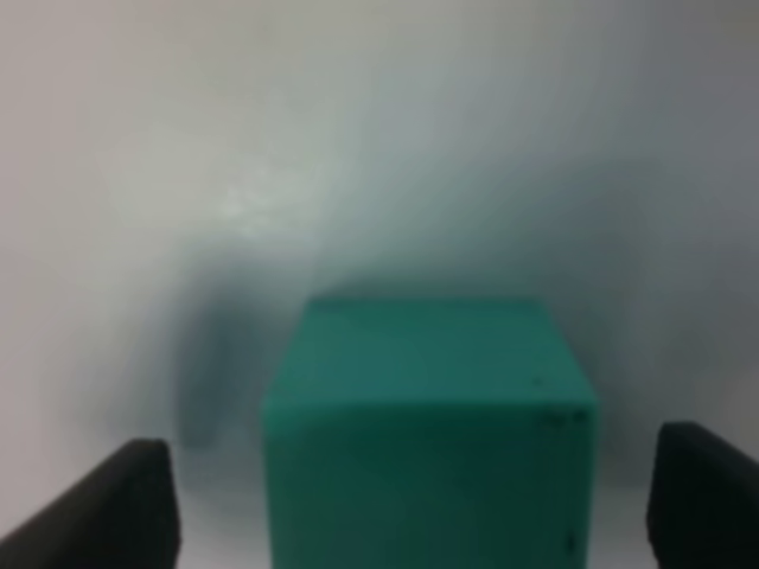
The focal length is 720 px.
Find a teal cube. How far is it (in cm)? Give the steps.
Location: (426, 404)
Edges: (265, 433), (594, 433)
Apparent size = 594 - 265 = 329 px
Real size: about 4.0 cm
Distance = focal length * real size / apparent size = 720 * 4.0 / 329 = 8.8 cm
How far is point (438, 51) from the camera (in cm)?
11.1
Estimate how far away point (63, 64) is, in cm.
11.3
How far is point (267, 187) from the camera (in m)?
0.12
